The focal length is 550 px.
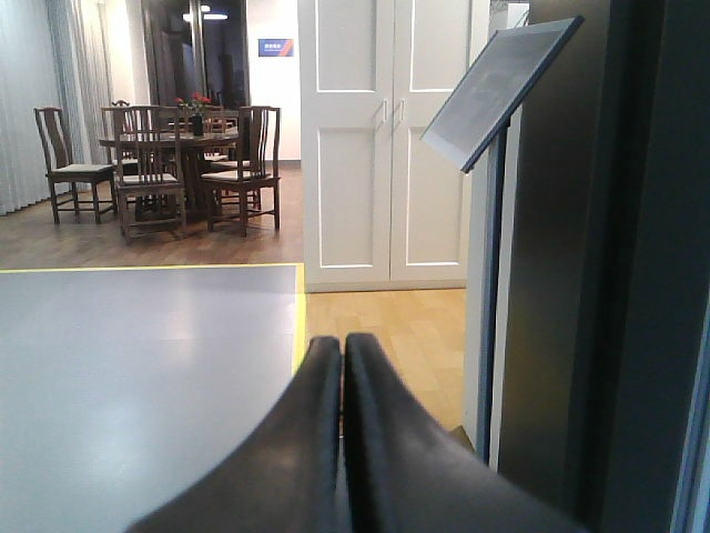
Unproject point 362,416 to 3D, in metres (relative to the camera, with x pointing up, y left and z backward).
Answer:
(-0.029, -0.004, -0.091)

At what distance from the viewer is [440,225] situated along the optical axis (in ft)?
9.37

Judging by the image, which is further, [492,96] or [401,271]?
[401,271]

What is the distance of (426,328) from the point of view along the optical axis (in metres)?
2.46

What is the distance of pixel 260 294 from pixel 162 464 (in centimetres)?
132.1

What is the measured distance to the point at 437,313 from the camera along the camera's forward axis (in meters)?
2.61

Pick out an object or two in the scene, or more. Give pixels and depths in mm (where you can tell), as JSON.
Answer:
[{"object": "grey floor", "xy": [112, 379], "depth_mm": 2100}, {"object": "tilted panel", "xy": [499, 93], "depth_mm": 687}, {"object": "dining table", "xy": [168, 138]}]

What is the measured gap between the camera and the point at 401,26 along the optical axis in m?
2.60

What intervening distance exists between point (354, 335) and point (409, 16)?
271.9 centimetres

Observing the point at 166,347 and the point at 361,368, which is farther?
the point at 166,347

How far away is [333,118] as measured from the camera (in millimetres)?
2698

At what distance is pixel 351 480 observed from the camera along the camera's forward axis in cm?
10.3

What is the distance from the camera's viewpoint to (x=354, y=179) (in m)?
2.79

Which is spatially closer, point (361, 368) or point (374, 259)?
point (361, 368)

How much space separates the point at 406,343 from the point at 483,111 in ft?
5.67

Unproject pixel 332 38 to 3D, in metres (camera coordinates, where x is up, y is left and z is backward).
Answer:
(0.976, 0.022, -2.604)

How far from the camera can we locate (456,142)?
73.9 cm

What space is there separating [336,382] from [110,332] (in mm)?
2669
